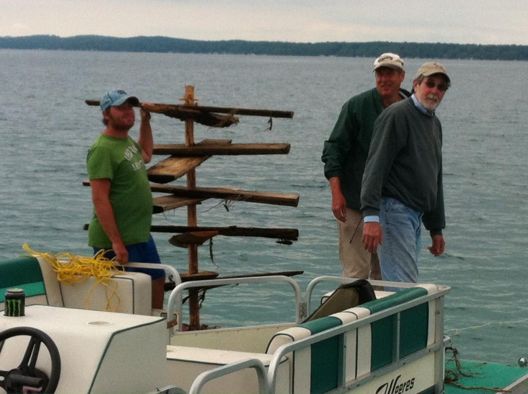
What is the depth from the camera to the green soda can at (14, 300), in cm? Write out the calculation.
Edges: (14, 287), (14, 317)
True span across the line of sight: about 11.4 cm
Span in pixels = 317 - 287 = 30 px
Focal length: about 1060 px
Distance from the camera = focal length * true span / span in pixels = 1060 * 11.4 / 30 = 402.8 cm
